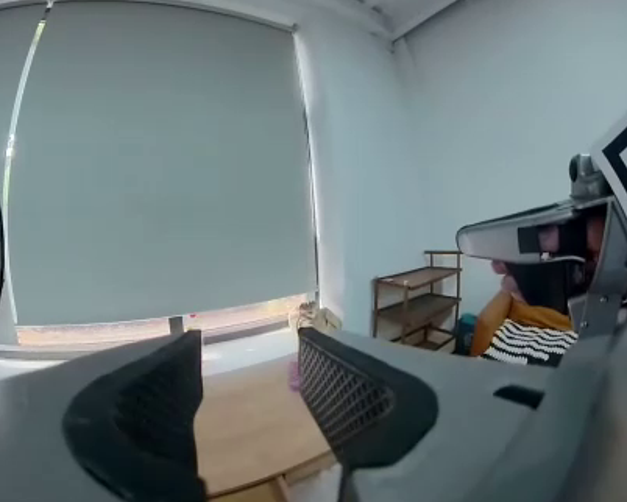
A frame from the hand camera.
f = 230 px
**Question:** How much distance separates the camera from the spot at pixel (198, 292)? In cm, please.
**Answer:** About 113.1cm

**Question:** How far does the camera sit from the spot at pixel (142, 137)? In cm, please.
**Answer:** About 87.9cm

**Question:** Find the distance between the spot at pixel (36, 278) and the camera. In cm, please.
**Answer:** About 62.3cm

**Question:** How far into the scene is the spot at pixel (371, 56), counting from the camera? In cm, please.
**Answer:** About 166.9cm

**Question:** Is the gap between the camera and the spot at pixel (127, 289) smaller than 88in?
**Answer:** Yes

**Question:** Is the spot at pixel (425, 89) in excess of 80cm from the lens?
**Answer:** Yes

